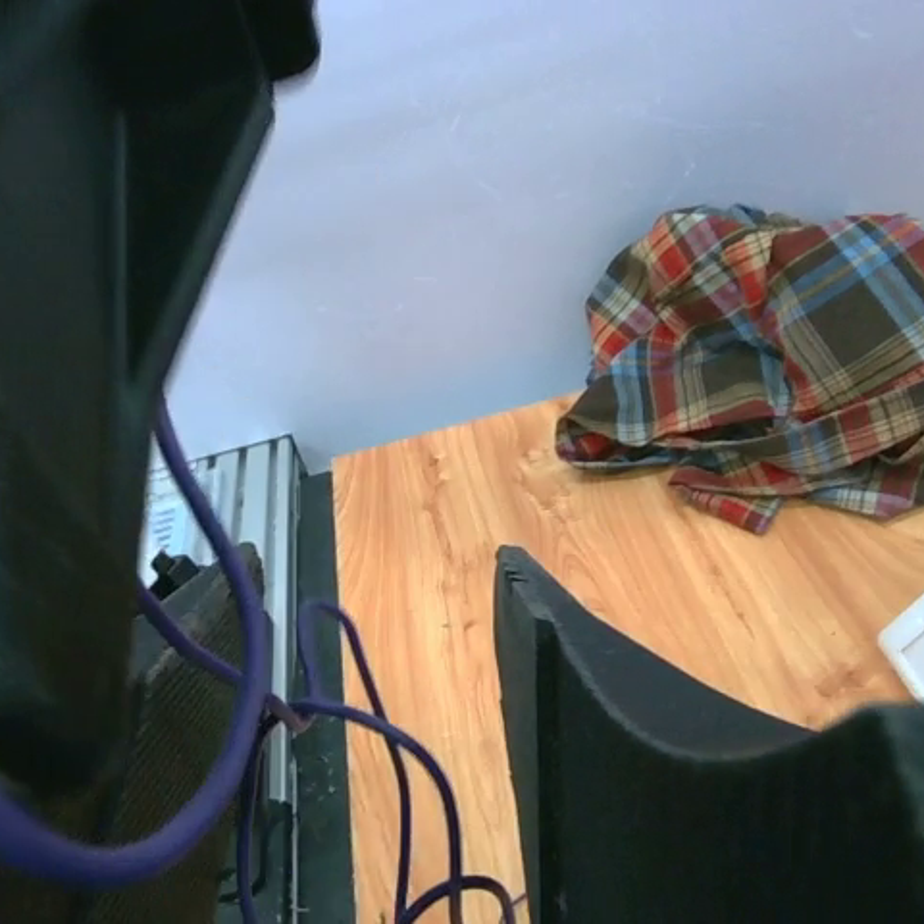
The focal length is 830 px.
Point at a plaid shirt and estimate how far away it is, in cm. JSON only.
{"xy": [838, 380], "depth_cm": 53.3}
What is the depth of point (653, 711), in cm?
7.6
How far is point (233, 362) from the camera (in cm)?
71.3
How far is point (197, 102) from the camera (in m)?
0.089
